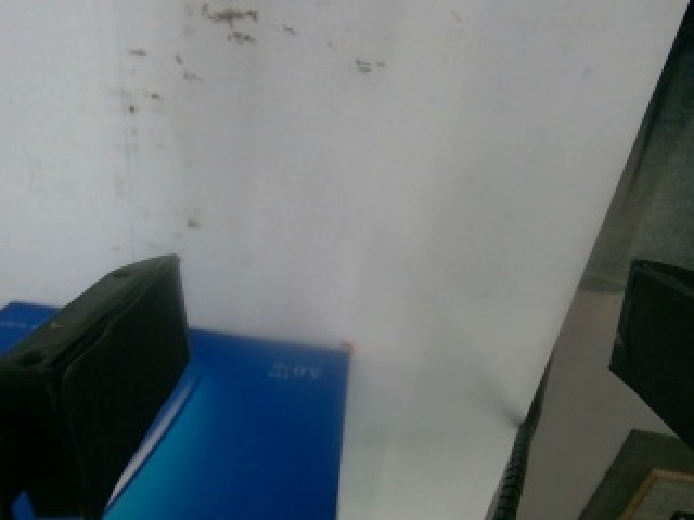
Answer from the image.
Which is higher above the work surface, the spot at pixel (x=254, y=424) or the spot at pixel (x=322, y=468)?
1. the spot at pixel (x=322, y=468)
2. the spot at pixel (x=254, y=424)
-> 1
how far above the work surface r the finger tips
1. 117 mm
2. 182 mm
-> 2
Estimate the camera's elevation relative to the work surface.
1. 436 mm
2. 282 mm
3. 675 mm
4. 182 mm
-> 2
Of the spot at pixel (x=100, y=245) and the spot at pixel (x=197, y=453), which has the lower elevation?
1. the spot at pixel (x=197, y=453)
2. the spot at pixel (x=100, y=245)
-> 2
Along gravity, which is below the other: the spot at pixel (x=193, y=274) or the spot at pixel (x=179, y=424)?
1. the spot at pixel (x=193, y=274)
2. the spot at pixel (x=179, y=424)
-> 1
